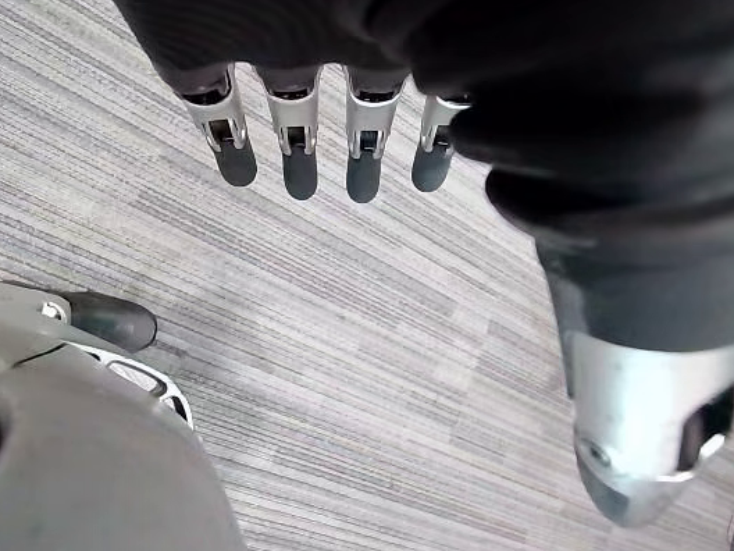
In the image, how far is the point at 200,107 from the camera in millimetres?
131

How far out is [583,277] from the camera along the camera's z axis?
7.2cm

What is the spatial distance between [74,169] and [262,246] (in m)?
0.23

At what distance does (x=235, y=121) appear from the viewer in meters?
0.14

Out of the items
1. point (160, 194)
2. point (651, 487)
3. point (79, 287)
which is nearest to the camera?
point (651, 487)

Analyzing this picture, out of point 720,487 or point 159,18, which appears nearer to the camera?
point 159,18

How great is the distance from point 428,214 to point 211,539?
0.61 metres

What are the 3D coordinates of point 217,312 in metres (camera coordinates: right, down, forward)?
(-0.195, 0.048, 0.546)

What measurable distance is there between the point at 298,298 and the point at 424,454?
1.052 feet

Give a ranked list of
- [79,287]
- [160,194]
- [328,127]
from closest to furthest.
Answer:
[79,287] → [160,194] → [328,127]

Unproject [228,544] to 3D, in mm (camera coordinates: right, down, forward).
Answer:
(-46, 90, 137)

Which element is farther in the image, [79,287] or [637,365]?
[79,287]

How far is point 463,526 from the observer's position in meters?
0.68

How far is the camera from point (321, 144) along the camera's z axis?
0.63 m

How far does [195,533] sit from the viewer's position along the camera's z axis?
12.3cm

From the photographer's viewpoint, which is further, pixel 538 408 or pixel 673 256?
pixel 538 408

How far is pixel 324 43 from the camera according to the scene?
8.7 cm

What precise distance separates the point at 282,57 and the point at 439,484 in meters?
0.71

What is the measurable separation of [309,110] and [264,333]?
45.8cm

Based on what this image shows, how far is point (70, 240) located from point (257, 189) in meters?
0.23

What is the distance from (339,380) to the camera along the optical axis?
0.61 m

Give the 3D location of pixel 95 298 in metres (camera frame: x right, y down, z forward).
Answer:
(-0.300, 0.025, 0.456)

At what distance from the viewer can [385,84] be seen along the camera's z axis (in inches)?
5.25
